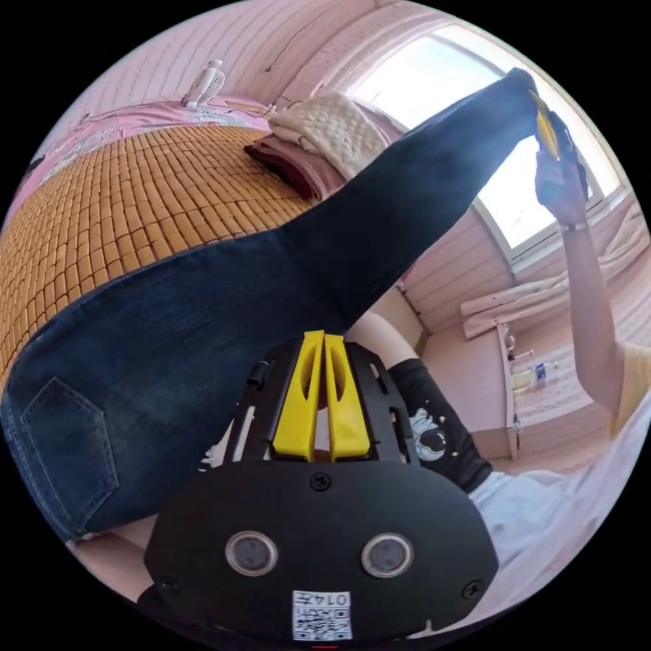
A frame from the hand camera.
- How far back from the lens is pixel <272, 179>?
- 36.7cm.
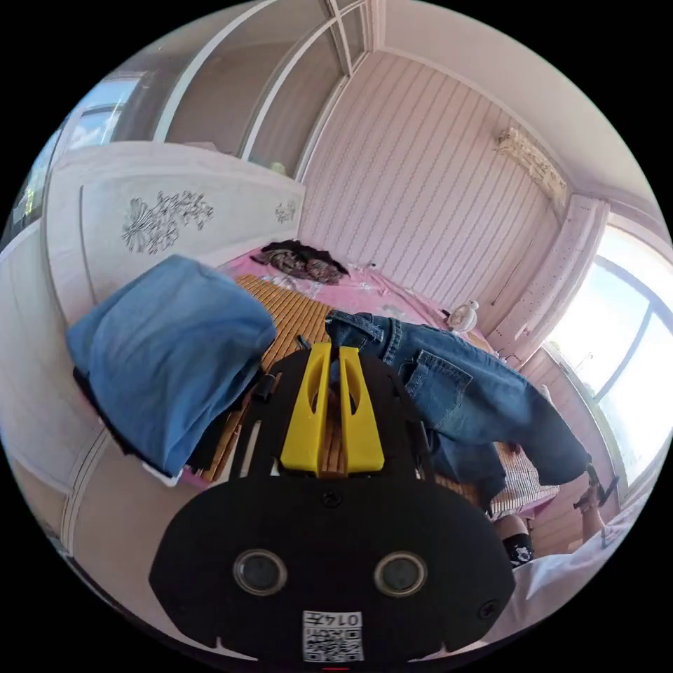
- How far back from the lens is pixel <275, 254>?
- 111.0cm.
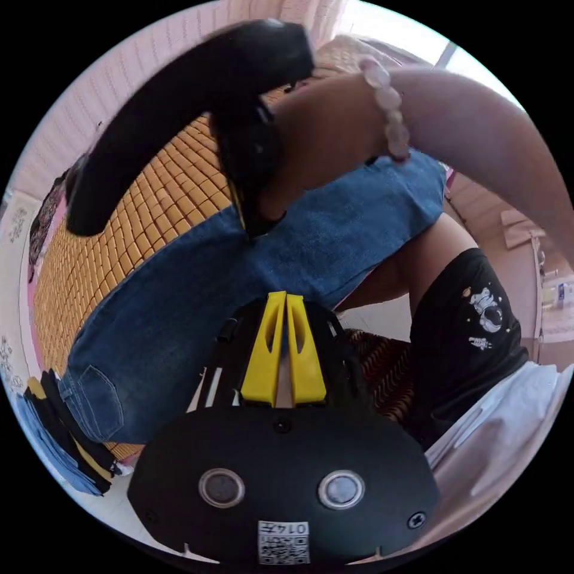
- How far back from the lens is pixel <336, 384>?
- 6.3cm.
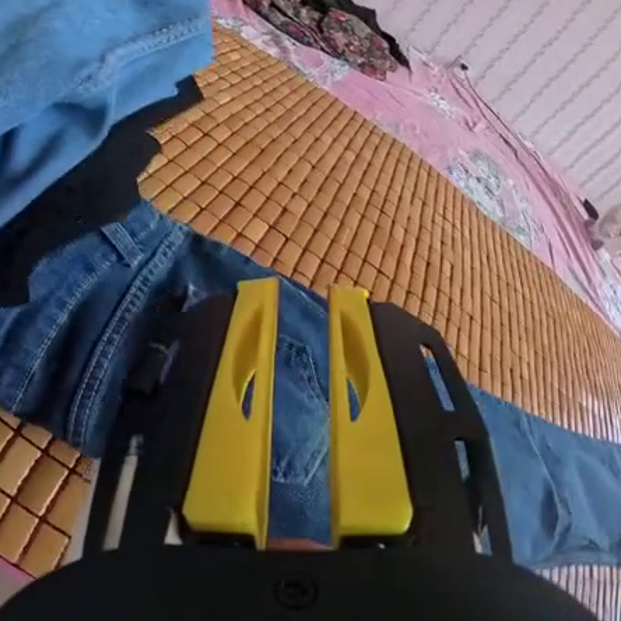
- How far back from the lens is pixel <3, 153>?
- 10.4cm.
